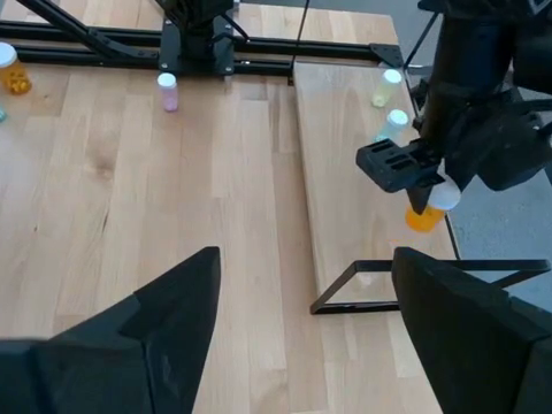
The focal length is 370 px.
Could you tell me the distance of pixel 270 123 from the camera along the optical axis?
0.620 metres

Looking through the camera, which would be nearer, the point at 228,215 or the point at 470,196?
the point at 228,215

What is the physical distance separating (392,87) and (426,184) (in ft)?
0.921

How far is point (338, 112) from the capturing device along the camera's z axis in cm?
59.5

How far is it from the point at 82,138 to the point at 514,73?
549 mm

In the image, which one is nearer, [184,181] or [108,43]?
[184,181]

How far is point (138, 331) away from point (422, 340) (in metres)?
0.066

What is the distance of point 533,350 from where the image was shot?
2.23 inches

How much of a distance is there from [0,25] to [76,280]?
1.532 feet

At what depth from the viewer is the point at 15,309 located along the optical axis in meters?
0.439

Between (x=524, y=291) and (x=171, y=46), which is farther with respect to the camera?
(x=524, y=291)

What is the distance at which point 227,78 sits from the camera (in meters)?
0.649

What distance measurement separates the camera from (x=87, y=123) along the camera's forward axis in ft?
1.866

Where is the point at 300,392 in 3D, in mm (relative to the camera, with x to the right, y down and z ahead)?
(29, 224, 449)

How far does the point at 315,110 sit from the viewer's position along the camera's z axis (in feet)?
1.934

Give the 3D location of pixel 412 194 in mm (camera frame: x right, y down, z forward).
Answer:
(143, -13, 393)

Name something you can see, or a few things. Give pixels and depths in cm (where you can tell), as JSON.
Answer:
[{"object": "orange medicine bottle", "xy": [422, 216], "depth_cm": 42.4}, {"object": "shelf board", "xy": [358, 175]}, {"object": "white cap", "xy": [442, 198], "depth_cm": 39.0}]

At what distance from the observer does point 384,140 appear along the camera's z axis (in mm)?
359
